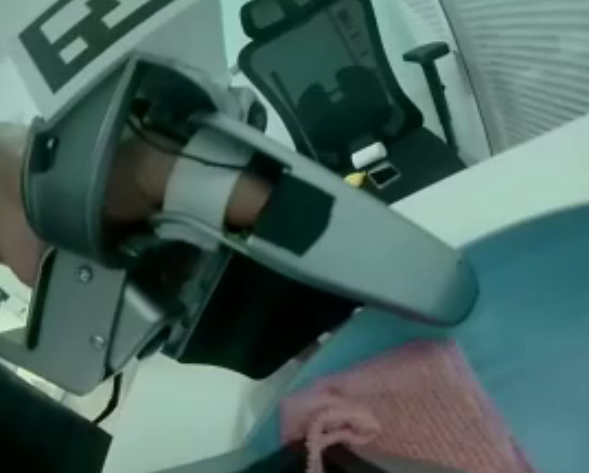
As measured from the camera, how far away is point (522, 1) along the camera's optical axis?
0.457m

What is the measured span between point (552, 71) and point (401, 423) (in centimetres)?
70.2

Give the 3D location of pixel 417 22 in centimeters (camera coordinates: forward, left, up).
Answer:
(95.7, -38.6, 70.9)

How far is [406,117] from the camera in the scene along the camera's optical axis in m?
1.118

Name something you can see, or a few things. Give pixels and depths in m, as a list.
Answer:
- pink cloth (417,388): 0.092 m

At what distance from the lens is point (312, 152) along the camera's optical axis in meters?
1.252

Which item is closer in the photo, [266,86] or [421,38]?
[421,38]

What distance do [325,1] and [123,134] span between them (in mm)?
1240

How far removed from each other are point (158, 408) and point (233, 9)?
8.640 feet

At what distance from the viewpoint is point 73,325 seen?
113mm

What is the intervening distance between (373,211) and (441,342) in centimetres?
5.4

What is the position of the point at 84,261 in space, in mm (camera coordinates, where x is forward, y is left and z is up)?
(114, 79, -8)

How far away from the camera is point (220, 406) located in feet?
0.571

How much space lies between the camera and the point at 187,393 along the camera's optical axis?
19.7 centimetres

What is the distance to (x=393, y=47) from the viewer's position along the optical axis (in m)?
1.173

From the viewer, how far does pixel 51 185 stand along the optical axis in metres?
0.098

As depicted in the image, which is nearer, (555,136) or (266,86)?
(555,136)

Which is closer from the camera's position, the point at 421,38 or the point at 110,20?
the point at 110,20
